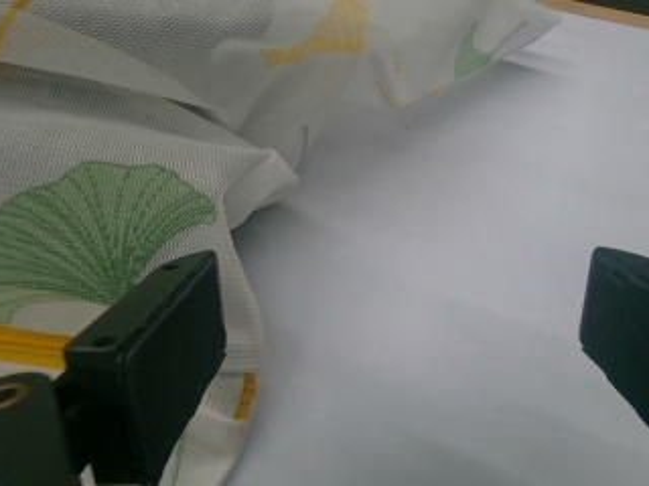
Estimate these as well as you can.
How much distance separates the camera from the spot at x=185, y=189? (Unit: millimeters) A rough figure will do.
124 mm
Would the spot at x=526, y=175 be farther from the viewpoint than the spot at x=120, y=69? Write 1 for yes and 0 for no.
1
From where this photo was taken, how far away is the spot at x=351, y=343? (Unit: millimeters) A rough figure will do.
156 mm
